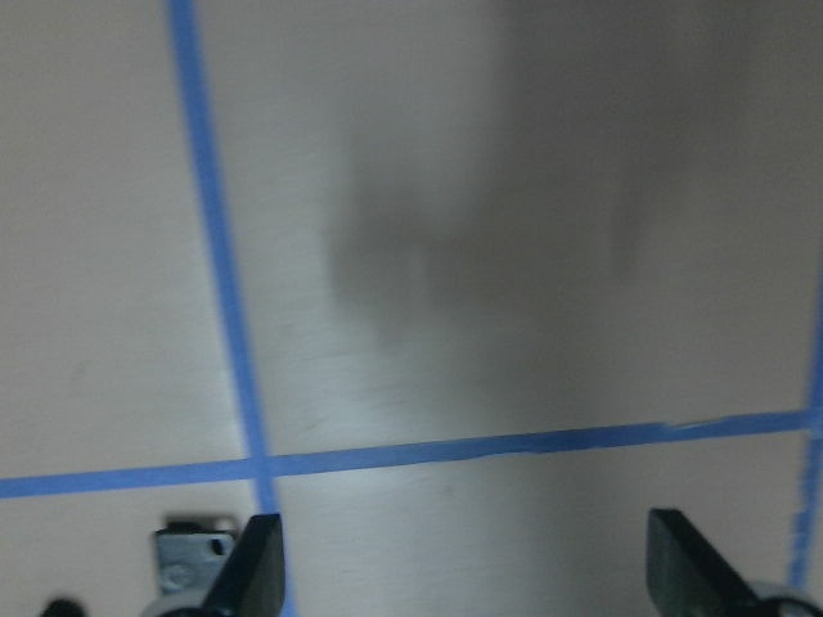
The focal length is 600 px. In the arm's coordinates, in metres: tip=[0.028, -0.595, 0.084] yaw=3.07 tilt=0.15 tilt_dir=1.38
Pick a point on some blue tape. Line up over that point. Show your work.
Blue tape: at (229, 282)
Spot straight below the gripper: (449, 390)
Offset right in the picture ≈ -0.088 m
Offset up in the picture ≈ 0.048 m
Picture right, in the arm's axes = (cos(yaw), sin(yaw)) = (cos(3.07), sin(3.07)) = (-0.997, 0.072)
Picture up, in the arm's axes = (-sin(yaw), cos(yaw)) = (-0.072, -0.997)
Move = offset right × picture right + offset up × picture up = -0.088 × (-0.997, 0.072) + 0.048 × (-0.072, -0.997) = (0.084, -0.054) m
Target = tip + move = (0.028, -0.595) + (0.084, -0.054) = (0.112, -0.649) m
Length of the move = √(0.084² + (-0.054)²) = 0.100 m
Already lined up (within 0.02 m)? 0.100 ≥ 0.02, so no
